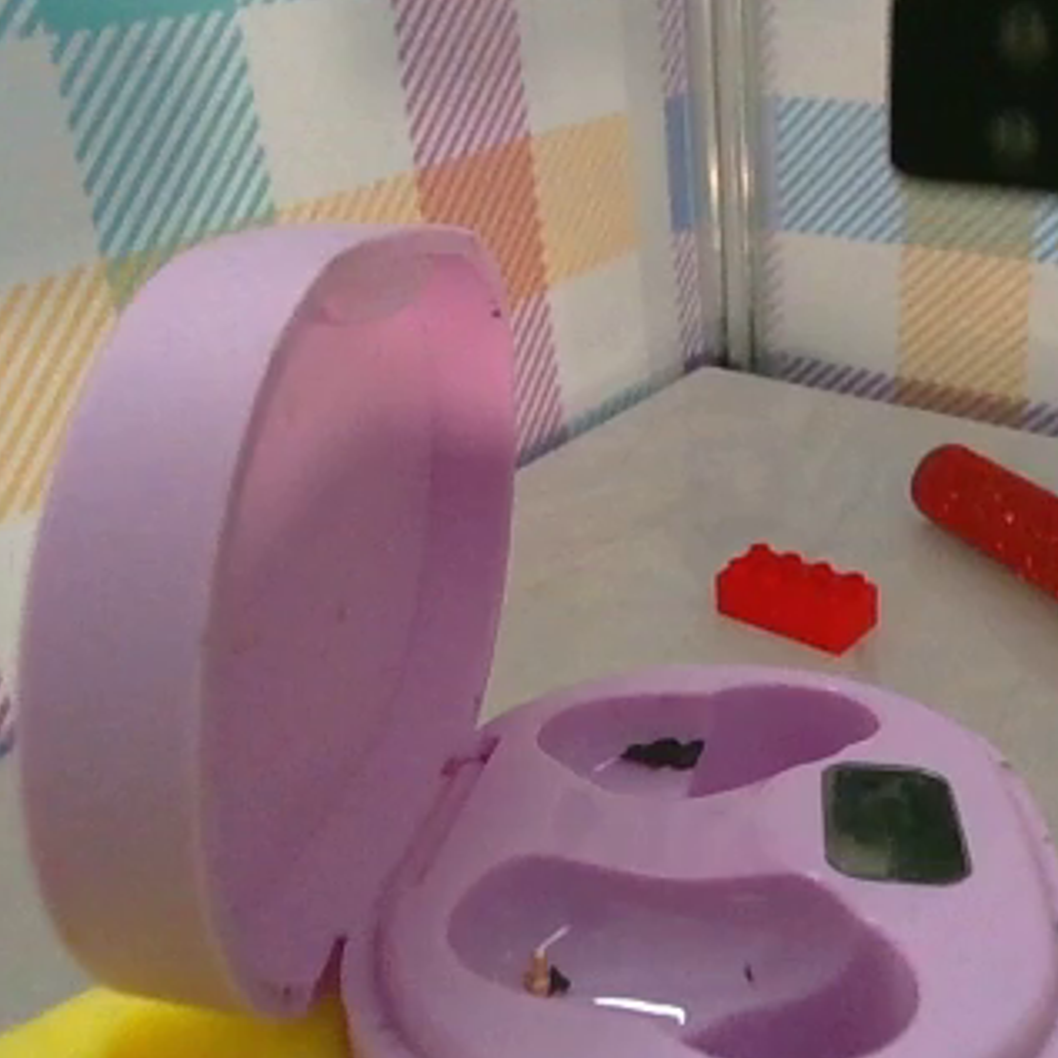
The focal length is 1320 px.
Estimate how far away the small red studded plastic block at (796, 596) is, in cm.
56.9
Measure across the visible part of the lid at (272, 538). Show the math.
Physical size ≈ 3.5 cm
Endpoints: (206, 1001), (317, 228)
Size in the image = √((317 - 206)² + (1001 - 228)²) = 781 px
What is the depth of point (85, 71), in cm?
50.8
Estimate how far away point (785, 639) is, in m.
0.557
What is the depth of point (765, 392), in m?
0.815
